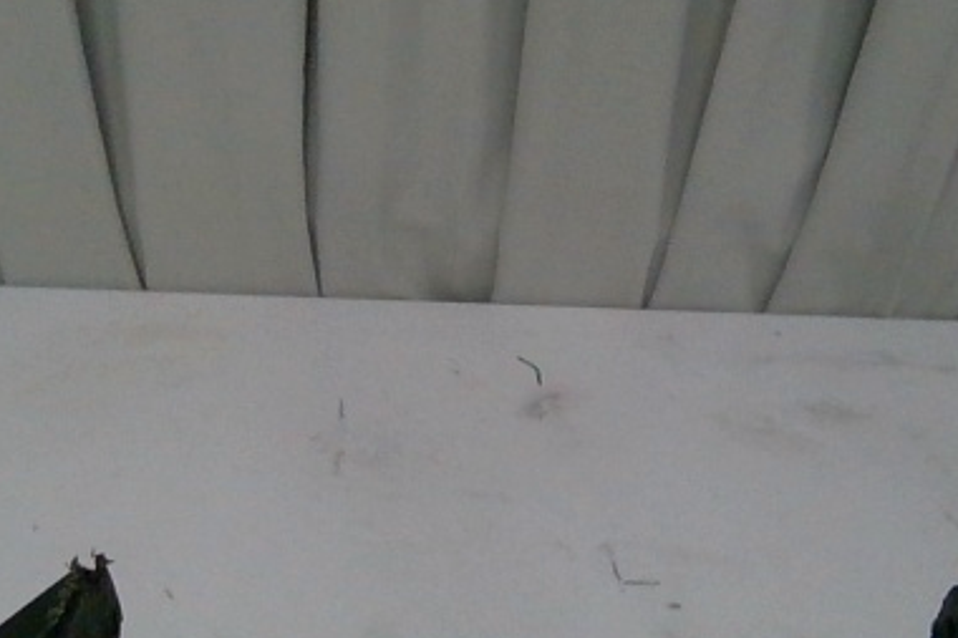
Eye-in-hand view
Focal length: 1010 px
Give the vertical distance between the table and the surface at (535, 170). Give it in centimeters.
It's 10.7 cm up.

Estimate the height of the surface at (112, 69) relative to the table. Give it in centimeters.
Its height is 15.8 cm.

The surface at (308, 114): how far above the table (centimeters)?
It's 13.4 cm up.

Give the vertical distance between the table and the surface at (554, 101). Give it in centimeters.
It's 15.2 cm up.

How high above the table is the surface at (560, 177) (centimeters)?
It's 10.3 cm up.

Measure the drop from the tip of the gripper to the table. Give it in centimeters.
The tips are 25.5 cm up.

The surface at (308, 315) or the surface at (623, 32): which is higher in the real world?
The surface at (623, 32) is higher.

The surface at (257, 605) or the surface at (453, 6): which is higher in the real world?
The surface at (453, 6) is higher.

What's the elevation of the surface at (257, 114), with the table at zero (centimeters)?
Its height is 13.7 cm.

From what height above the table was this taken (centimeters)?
The camera is at 32.6 cm.

